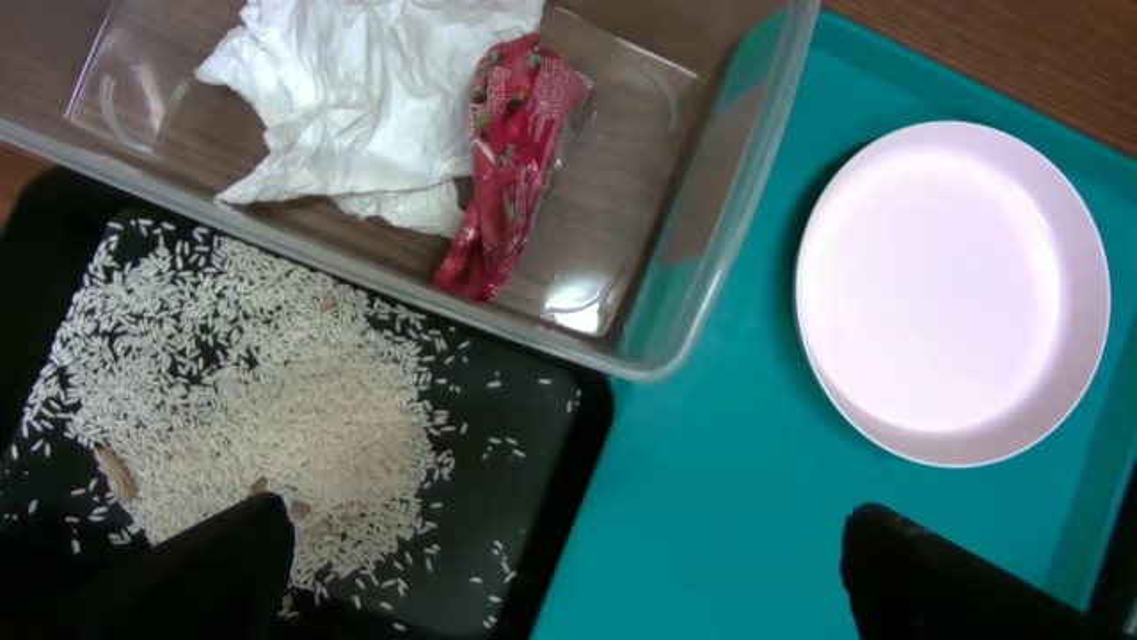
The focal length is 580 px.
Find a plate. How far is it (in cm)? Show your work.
Location: (953, 292)
Opposite edges: (953, 121), (953, 466)
Apparent size = 466 − 121 = 345 px
Actual size ≈ 18.8 cm
Depth = focal length × actual size / apparent size = 580 × 18.8 / 345 = 31.6 cm
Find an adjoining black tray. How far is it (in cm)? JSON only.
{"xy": [510, 498], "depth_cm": 29.9}
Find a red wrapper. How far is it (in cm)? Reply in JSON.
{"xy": [530, 96], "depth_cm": 26.0}
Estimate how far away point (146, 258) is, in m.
0.279
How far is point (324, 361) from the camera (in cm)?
28.8
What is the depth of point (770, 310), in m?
0.317
